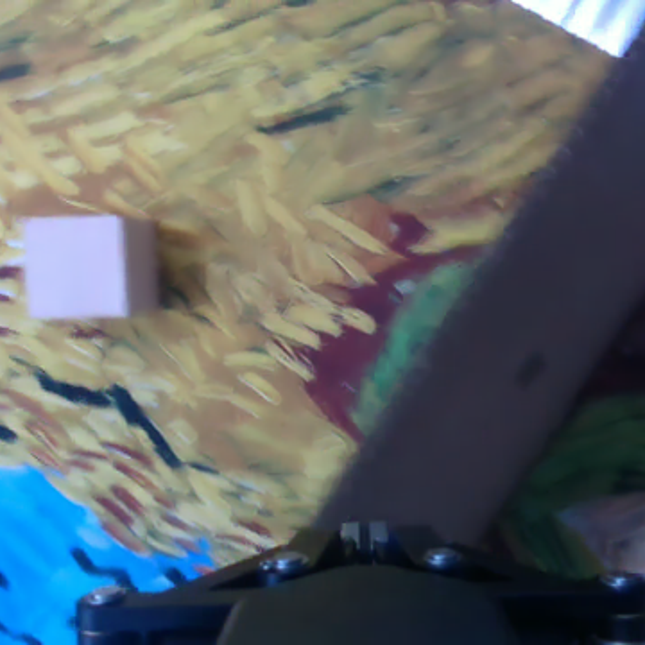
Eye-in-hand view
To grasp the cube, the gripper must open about 0.077 m.
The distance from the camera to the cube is 0.475 m.
